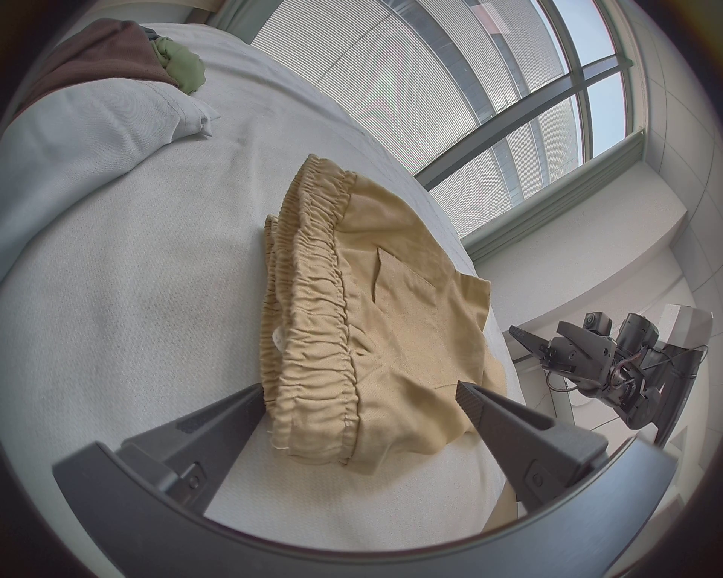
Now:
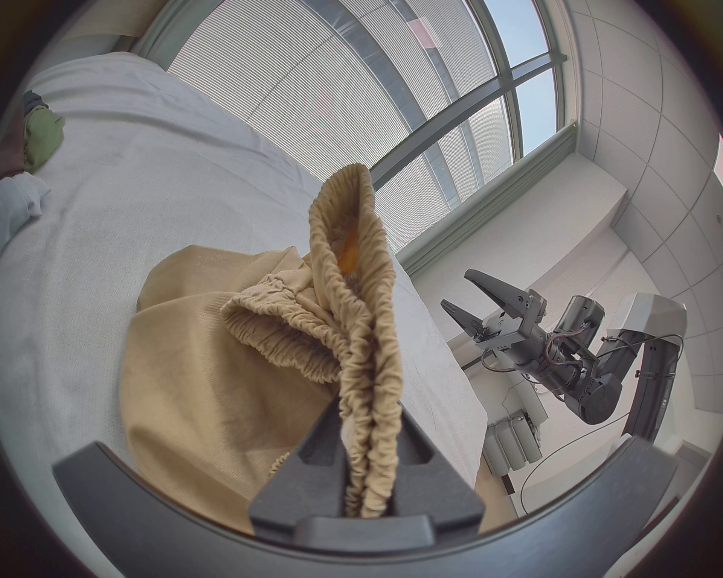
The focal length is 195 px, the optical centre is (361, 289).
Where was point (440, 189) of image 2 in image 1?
[507, 182]
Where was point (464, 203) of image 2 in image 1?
[528, 200]
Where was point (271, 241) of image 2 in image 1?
hidden
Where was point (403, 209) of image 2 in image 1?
[469, 197]
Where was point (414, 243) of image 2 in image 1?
[475, 233]
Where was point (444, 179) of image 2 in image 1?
[512, 173]
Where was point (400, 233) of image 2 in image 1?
[463, 222]
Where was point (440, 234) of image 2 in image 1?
[501, 227]
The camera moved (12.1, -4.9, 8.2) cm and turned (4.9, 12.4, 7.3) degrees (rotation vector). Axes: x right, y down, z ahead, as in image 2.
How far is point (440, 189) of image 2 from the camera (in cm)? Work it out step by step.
In image 1: (507, 182)
Lens distortion: too large to triangulate
Depth ≈ 140.3 cm
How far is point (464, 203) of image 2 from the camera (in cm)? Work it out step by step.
In image 1: (528, 200)
Lens distortion: too large to triangulate
Depth ≈ 149.6 cm
